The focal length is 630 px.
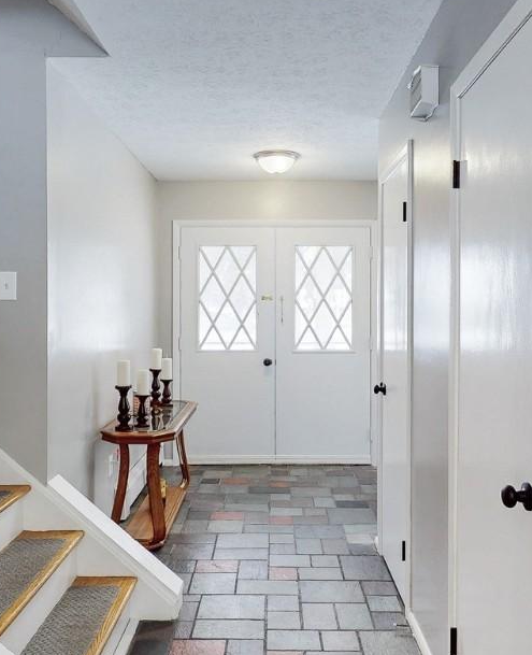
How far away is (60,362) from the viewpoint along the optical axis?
9.22ft

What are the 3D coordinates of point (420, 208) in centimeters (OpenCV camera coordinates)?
(60, -46, 244)

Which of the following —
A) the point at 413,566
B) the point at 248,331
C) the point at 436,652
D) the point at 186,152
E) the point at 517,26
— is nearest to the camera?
the point at 517,26

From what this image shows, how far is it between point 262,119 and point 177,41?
3.59ft

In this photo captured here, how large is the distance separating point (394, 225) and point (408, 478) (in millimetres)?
1181

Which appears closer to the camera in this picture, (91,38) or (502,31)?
(502,31)

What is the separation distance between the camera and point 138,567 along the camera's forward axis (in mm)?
2630

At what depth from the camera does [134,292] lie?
441 cm

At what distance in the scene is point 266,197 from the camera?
17.4ft

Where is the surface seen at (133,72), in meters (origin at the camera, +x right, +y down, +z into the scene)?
(-0.59, -1.14, 2.85)

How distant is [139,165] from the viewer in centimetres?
459

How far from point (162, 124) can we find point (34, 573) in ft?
8.26

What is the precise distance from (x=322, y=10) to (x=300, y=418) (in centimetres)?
362

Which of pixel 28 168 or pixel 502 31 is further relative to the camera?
pixel 28 168

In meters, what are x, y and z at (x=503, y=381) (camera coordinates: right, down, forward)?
(0.58, 0.13, 1.54)

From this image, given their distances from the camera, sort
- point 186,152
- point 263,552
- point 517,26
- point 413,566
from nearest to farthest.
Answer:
point 517,26 < point 413,566 < point 263,552 < point 186,152

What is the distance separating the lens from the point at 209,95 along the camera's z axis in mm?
3155

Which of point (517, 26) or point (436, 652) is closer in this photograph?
point (517, 26)

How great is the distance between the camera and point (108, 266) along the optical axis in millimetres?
3645

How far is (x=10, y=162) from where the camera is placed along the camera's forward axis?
2.62 metres

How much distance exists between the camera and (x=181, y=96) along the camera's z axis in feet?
10.4

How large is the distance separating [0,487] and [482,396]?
194 centimetres

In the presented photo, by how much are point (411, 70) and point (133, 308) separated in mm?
2477
